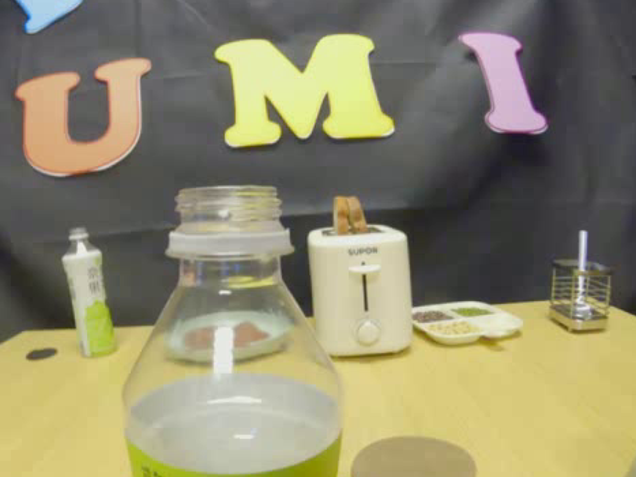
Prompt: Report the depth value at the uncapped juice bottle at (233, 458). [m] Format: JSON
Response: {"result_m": 0.083}

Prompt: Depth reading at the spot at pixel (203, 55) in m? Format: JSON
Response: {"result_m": 0.842}

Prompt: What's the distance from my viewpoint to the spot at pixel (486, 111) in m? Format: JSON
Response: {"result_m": 0.870}

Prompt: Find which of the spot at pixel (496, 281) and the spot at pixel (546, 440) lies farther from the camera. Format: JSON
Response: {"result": "spot at pixel (496, 281)"}

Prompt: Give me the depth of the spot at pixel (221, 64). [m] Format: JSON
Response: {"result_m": 0.845}

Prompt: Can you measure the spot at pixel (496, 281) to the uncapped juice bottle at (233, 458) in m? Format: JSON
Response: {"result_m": 0.886}

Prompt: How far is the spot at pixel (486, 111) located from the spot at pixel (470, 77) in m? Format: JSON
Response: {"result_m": 0.095}

